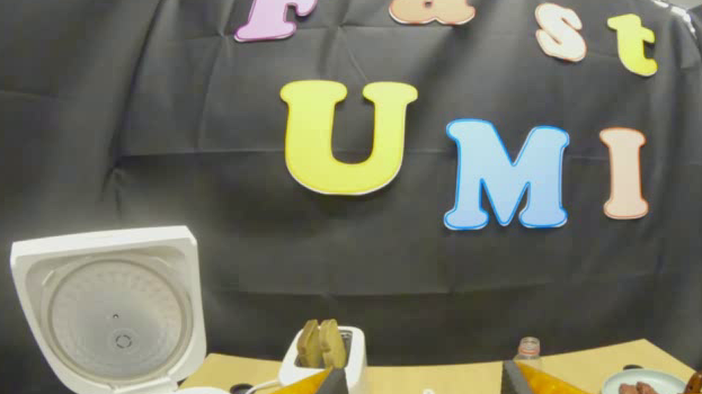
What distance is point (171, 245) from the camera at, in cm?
41.9 centimeters
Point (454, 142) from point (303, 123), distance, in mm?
403 millimeters
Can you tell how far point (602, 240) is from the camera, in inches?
33.8 inches
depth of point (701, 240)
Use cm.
77.5 centimeters
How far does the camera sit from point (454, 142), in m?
0.913 meters
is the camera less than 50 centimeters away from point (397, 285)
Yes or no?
no
